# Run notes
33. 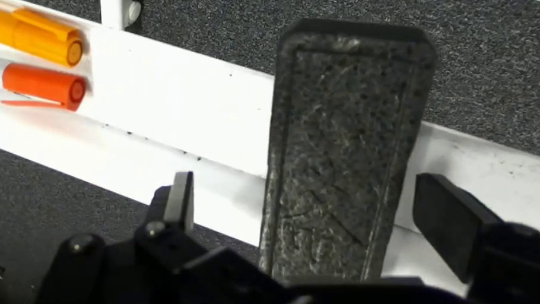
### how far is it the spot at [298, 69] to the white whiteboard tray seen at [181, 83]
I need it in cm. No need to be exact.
About 7 cm.

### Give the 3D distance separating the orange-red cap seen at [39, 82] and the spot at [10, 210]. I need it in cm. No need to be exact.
About 208 cm.

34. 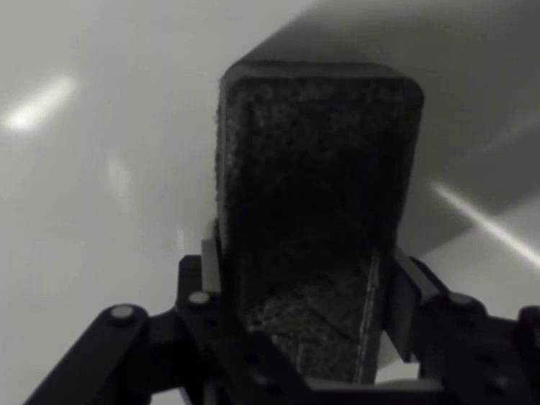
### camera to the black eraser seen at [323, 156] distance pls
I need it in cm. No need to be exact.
About 13 cm.

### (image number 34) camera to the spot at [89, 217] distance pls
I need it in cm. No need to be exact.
About 16 cm.

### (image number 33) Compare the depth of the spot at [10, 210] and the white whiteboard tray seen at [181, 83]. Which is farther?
The spot at [10, 210].

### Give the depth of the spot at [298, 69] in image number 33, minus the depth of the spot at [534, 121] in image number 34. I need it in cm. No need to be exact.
-4 cm.

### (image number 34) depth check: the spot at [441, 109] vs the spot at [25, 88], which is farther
The spot at [441, 109].

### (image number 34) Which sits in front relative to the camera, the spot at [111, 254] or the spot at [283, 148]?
The spot at [283, 148].

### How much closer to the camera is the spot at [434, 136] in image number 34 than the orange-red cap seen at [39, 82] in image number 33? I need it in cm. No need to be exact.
3 cm.

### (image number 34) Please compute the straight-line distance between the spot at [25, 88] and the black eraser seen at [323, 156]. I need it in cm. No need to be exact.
About 9 cm.

